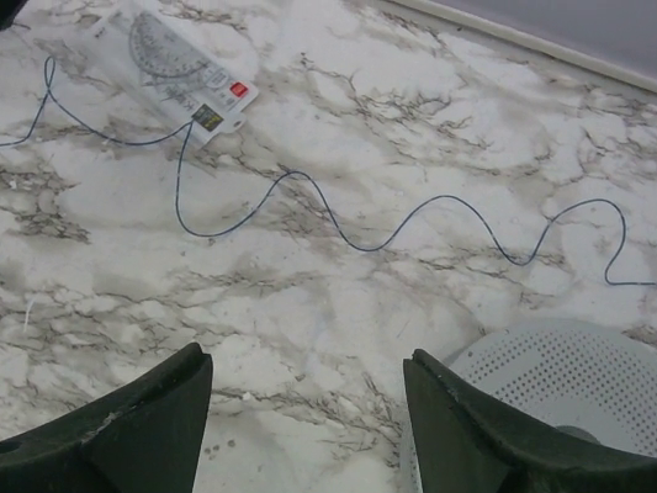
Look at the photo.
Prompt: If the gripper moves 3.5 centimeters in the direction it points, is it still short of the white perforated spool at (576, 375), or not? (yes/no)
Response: Yes.

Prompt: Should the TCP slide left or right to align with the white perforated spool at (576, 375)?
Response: right

